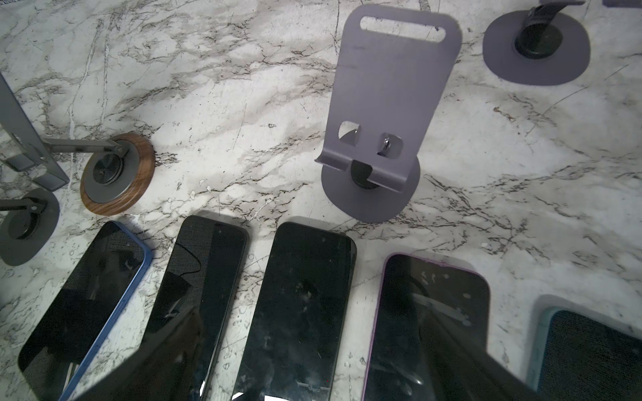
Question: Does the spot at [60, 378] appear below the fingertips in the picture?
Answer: Yes.

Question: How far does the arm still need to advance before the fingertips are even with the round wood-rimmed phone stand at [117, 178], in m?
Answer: About 0.167 m, forward only.

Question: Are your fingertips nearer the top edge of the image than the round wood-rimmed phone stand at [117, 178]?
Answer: No.

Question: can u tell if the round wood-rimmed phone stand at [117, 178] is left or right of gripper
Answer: Left!

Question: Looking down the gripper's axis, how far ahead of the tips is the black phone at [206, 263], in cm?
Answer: I'd say 9.5 cm.

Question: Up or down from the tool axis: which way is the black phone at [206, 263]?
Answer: You'd move down.

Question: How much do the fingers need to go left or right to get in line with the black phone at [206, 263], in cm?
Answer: I'd say 9.9 cm to the left.

